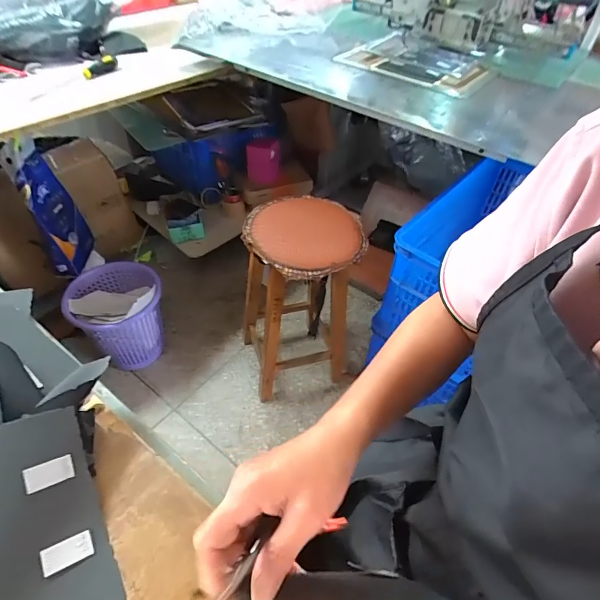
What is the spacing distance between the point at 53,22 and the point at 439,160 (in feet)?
5.209

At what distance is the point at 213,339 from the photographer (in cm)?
147.9

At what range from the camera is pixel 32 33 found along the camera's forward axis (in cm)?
150.5

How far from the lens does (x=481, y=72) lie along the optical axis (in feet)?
3.329

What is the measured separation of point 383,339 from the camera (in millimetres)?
1114

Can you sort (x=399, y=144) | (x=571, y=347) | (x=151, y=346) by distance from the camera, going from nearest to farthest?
(x=571, y=347) < (x=399, y=144) < (x=151, y=346)

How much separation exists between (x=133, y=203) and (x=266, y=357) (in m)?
1.229

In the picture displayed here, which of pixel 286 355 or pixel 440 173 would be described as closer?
pixel 440 173

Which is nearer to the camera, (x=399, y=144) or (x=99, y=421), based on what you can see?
(x=99, y=421)

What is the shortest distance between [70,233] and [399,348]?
54.35 inches

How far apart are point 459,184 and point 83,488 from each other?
106.1cm

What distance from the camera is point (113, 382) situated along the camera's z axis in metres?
1.419

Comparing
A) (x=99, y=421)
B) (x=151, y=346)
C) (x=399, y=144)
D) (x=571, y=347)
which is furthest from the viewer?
(x=151, y=346)

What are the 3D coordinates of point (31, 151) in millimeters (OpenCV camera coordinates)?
(-842, -465, 1245)

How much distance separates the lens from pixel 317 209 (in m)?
1.058

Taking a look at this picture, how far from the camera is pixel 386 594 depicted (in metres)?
0.267

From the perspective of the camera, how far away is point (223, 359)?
57.45 inches

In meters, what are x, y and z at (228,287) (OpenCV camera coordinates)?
(-0.296, -0.052, 1.653)

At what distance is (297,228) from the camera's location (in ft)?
3.467

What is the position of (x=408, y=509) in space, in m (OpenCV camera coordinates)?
(0.097, 0.187, 0.354)

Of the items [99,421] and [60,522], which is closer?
[60,522]

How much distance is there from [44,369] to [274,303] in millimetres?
598

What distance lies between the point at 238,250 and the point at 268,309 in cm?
62.3
